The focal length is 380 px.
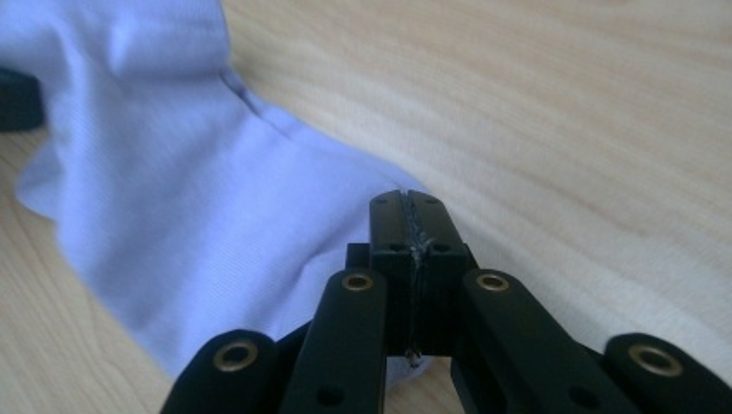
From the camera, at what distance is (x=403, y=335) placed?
0.265 ft

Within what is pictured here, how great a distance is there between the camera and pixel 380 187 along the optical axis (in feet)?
0.380

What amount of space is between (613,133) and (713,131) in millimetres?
32

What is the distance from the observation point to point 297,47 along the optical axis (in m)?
0.169

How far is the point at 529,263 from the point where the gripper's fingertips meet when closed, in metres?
0.047

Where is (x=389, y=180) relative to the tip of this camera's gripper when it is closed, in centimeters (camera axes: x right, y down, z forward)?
(-0.1, -1.5, 0.8)

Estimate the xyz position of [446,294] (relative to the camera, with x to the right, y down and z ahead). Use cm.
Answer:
(1.7, 1.8, 7.7)

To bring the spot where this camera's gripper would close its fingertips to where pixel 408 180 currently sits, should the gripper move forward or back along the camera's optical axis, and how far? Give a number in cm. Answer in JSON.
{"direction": "forward", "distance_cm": 2.3}

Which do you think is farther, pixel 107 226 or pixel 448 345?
pixel 107 226

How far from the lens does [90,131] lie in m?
0.113

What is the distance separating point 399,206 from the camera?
0.315 ft

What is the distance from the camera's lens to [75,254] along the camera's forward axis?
106mm

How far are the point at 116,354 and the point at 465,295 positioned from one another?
0.402ft

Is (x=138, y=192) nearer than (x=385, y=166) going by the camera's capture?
Yes

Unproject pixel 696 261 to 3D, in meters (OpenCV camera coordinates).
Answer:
(0.103, 0.017, 0.115)

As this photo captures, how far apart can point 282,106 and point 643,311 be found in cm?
14.7

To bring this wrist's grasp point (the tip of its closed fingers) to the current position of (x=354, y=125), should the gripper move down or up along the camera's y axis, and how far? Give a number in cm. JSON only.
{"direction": "up", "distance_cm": 3.9}

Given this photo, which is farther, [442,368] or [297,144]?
[297,144]

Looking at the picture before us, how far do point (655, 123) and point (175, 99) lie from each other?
0.174m

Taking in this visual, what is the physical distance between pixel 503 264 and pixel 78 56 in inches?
5.66

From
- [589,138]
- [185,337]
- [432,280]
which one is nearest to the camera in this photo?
[432,280]

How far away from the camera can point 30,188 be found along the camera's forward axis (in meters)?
0.146

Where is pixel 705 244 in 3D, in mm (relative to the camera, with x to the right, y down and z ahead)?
(107, 12, 117)

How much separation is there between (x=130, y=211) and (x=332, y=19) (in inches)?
4.73

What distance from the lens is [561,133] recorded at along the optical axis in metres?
0.137

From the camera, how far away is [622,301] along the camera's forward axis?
0.114 m

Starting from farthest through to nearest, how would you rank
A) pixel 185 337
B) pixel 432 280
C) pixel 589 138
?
pixel 589 138, pixel 185 337, pixel 432 280
